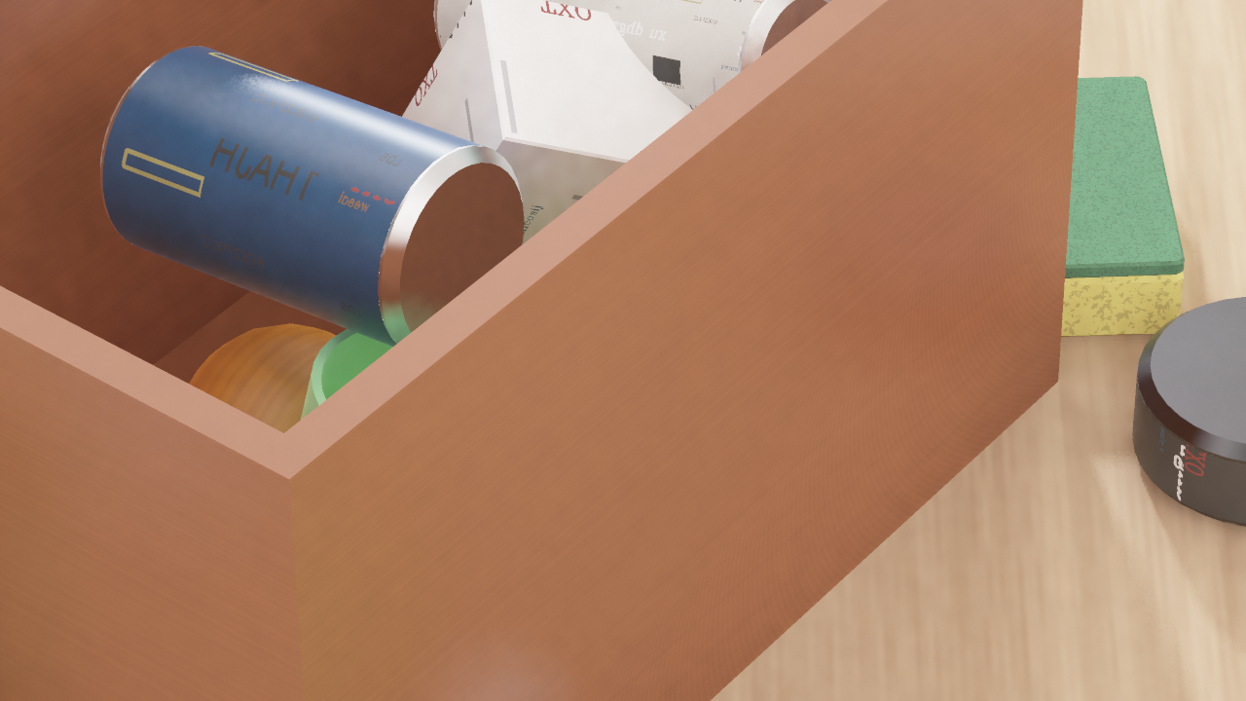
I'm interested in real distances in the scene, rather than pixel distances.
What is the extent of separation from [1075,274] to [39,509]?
43.0 centimetres

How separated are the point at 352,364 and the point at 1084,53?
0.41 meters

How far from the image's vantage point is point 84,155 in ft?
5.12

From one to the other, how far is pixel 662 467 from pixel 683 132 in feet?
0.36

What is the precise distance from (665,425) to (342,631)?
14.7 cm

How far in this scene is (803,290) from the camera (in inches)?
57.38

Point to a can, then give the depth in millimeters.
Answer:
(304, 193), 1444 millimeters

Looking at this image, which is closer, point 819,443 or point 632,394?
point 632,394

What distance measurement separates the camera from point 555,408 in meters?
1.36

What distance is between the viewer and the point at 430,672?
1365 millimetres

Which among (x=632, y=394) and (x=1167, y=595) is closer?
(x=632, y=394)

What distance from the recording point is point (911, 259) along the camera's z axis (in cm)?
150.8

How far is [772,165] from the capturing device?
1.41 meters

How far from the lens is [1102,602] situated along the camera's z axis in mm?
1550

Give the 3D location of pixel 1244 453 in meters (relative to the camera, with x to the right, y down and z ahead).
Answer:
(0.200, 0.033, 1.555)

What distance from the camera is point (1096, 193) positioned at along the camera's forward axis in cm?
166.2

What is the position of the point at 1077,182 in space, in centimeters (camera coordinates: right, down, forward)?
(15.6, -5.8, 166.6)

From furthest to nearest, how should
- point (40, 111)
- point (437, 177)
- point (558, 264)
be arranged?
point (40, 111), point (437, 177), point (558, 264)
